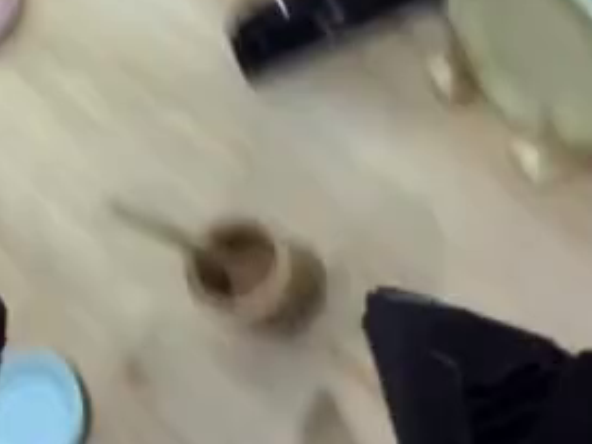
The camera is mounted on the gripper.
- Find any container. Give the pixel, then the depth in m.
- (255, 277), 0.440 m
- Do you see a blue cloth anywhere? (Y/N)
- N
